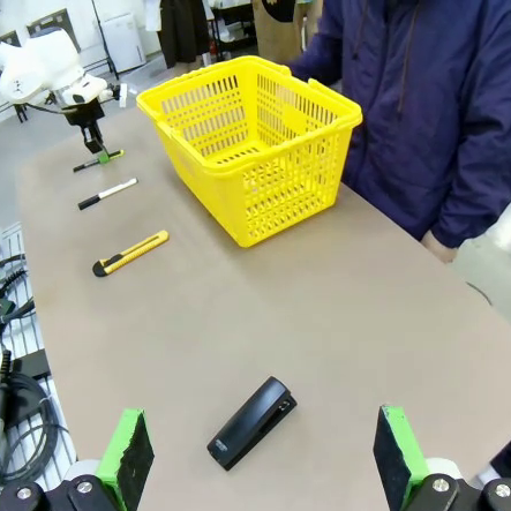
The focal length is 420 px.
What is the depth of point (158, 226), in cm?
74.0
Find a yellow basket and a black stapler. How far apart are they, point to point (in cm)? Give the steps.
Yellow basket: pixel (255, 138), depth ≈ 85.7 cm
Black stapler: pixel (271, 403), depth ≈ 45.2 cm
Offset in the image plane ≈ 44.4 cm
Depth offset = 85.7 − 45.2 = 40.5 cm
Distance = √(offset in the image plane² + depth offset²) = √(44.4² + 40.5²) = 60.1 cm
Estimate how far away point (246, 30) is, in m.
3.00
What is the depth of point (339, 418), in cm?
47.9
